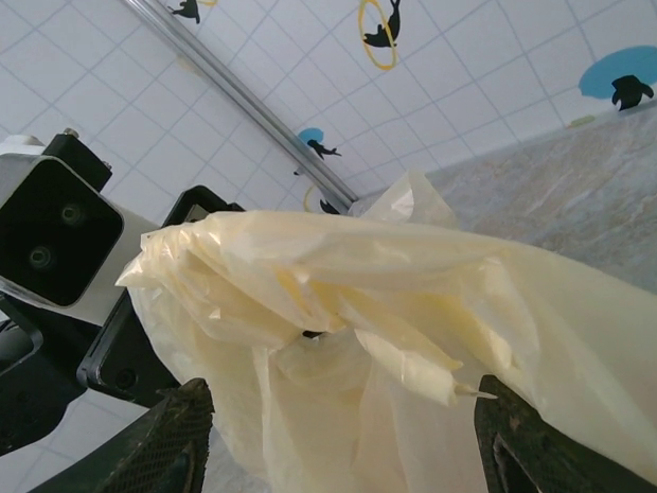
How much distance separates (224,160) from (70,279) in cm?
70.4

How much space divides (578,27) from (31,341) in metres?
0.594

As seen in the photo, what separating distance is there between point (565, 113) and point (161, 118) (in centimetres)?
66.1

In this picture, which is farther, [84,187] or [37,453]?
[37,453]

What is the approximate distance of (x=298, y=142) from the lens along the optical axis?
885mm

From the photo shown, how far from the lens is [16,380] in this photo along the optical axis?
0.221 metres

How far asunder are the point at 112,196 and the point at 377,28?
502 millimetres

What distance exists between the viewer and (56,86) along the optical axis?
0.670 metres

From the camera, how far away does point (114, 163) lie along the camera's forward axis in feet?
2.321

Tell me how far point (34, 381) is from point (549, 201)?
0.502m

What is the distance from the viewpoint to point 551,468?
0.201 ft

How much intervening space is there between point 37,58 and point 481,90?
0.690 meters

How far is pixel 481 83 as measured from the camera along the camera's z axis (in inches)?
22.87

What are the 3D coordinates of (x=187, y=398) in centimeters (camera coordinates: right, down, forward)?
(-2.8, 3.0, 8.2)

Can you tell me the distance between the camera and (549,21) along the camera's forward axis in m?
0.476

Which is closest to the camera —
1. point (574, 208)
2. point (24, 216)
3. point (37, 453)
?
point (24, 216)

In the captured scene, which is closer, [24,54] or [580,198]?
[580,198]

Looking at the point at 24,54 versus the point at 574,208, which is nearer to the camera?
the point at 574,208

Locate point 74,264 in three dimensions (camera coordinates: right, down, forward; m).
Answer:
(-0.091, 0.006, 0.148)

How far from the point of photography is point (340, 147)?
33.27 inches

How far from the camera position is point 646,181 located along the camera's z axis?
396mm

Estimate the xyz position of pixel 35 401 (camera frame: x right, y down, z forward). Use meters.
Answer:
(-0.162, 0.085, 0.228)

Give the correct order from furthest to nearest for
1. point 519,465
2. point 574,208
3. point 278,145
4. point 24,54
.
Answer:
1. point 278,145
2. point 24,54
3. point 574,208
4. point 519,465
